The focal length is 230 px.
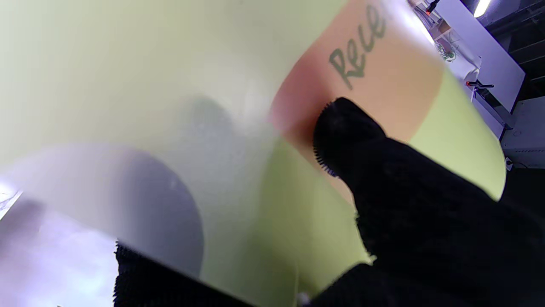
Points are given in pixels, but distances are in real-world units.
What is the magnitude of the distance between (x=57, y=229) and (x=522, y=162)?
2.896 m

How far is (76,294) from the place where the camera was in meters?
0.427

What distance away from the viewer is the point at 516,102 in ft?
6.423

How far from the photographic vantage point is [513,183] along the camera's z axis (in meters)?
2.001

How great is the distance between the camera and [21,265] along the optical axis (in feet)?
1.299

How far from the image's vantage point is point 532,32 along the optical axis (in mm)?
2265

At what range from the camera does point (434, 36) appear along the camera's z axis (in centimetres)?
103.7

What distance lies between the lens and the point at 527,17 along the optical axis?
241.5cm

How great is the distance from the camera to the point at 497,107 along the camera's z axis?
187.9 centimetres

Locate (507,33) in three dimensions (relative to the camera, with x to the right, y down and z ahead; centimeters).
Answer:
(261.8, -134.1, 247.1)

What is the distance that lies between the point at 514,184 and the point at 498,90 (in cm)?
84.8

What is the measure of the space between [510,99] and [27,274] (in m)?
2.943

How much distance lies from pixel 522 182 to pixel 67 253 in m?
3.008

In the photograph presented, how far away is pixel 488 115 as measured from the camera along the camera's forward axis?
184.4 cm

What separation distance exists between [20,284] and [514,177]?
3.051m

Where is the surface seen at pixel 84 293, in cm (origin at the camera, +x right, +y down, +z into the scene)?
(-34.6, 26.1, 43.5)

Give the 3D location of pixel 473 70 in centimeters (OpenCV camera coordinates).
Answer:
(100.9, -41.7, 112.1)

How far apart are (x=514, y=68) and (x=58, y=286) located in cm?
305.7
